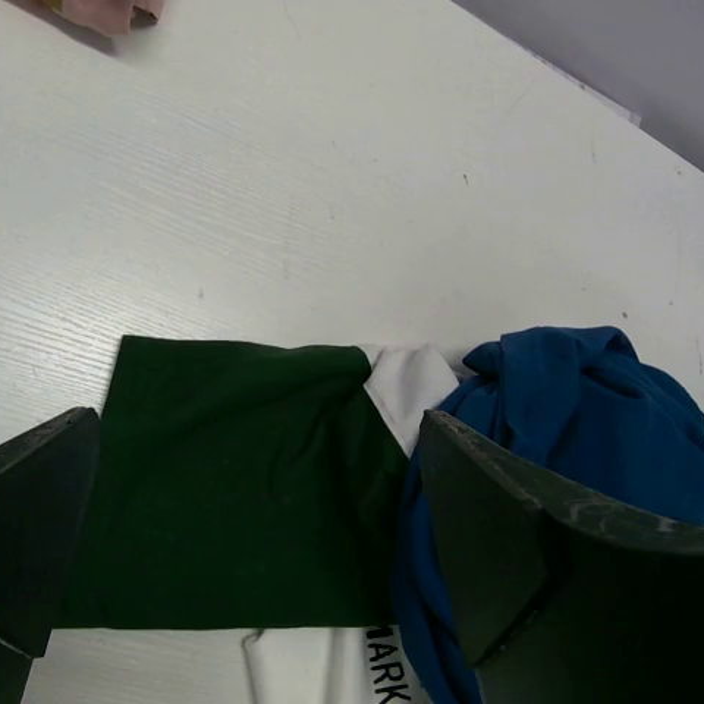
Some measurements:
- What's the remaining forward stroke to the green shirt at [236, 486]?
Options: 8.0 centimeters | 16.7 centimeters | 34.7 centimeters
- 8.0 centimeters
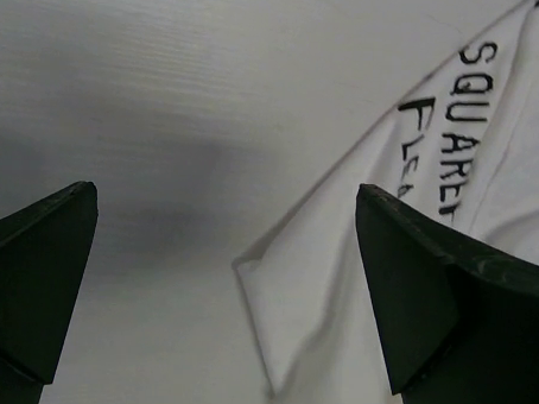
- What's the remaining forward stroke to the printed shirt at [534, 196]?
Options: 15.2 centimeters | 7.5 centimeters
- 7.5 centimeters
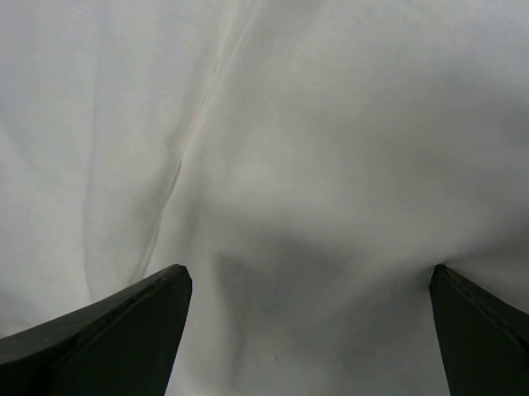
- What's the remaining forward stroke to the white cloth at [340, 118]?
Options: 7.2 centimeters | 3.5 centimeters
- 3.5 centimeters
